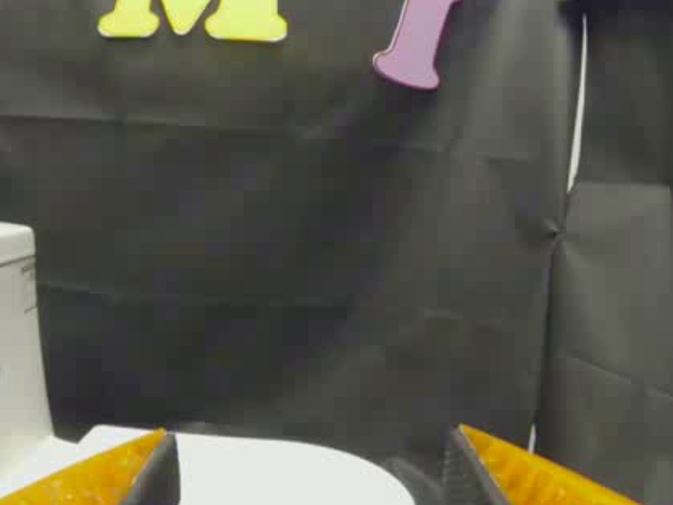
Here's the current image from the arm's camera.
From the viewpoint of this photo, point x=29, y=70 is 87.8cm away.
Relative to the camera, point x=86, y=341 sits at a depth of 107.0cm.
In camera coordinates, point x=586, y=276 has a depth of 90.0cm.
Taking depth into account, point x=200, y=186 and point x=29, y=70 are 47.7cm apart.
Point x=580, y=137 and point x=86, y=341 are 116.6cm apart.
